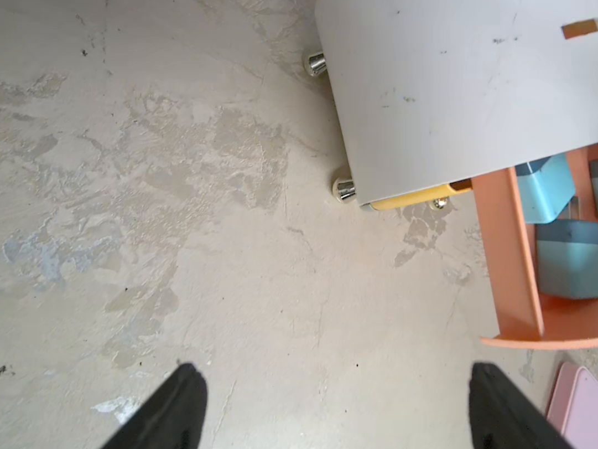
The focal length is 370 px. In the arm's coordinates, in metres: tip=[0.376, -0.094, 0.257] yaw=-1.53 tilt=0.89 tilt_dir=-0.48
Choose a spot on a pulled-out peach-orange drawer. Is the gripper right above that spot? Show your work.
Pulled-out peach-orange drawer: pixel (541, 322)
Where the gripper would land: (182, 312)
Error right in the picture ≈ 0.149 m
Error up in the picture ≈ 0.002 m
Picture right, in the arm's axes = (cos(yaw), sin(yaw)) = (cos(-1.53), sin(-1.53)) = (0.041, -0.999)
Picture up, in the arm's axes = (-sin(yaw), cos(yaw)) = (0.999, 0.041)
Move = error right · picture right + error up · picture up = 0.149 · (0.041, -0.999) + 0.002 · (0.999, 0.041) = (0.008, -0.149) m
New position = tip + move = (0.376, -0.094) + (0.008, -0.149) = (0.384, -0.243) m
Length of the move = √(0.008² + (-0.149)²) = 0.149 m
Lined up (within 0.02 m)? 0.149 ≥ 0.02, so no
